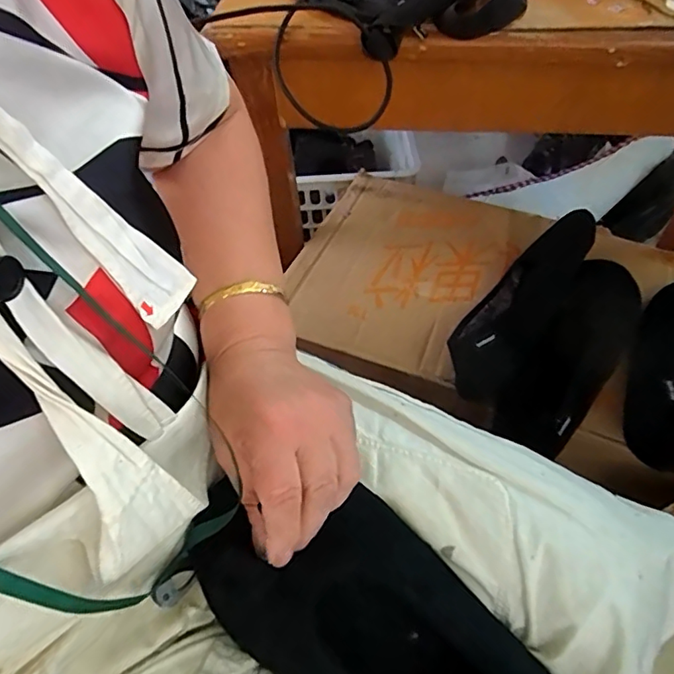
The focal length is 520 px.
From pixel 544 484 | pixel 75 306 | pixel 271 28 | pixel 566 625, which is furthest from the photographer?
pixel 271 28

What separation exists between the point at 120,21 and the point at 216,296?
0.172 meters

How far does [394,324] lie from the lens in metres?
0.629

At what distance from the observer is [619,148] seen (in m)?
0.960

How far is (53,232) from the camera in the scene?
19.5cm

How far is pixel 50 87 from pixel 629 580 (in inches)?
15.26

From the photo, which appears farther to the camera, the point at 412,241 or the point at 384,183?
the point at 384,183

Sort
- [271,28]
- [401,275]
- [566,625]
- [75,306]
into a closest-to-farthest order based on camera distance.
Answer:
[75,306] < [566,625] < [271,28] < [401,275]

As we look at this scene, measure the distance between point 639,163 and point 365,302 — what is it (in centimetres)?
68.3

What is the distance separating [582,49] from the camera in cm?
45.0

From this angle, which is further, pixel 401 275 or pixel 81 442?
pixel 401 275

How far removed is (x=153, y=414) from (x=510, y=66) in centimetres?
44.4

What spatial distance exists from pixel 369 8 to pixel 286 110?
14.4cm

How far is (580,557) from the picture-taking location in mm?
320

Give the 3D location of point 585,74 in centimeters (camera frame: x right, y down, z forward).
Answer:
(24.0, -25.4, 47.1)

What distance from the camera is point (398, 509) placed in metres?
0.346

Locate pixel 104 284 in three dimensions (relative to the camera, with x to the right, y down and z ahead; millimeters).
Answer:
(-93, -22, 215)

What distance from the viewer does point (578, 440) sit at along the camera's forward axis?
1.837ft

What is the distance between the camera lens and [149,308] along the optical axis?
23.2 centimetres

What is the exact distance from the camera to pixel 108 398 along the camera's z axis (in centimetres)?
22.4

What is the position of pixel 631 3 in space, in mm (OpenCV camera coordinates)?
(287, -324, 466)
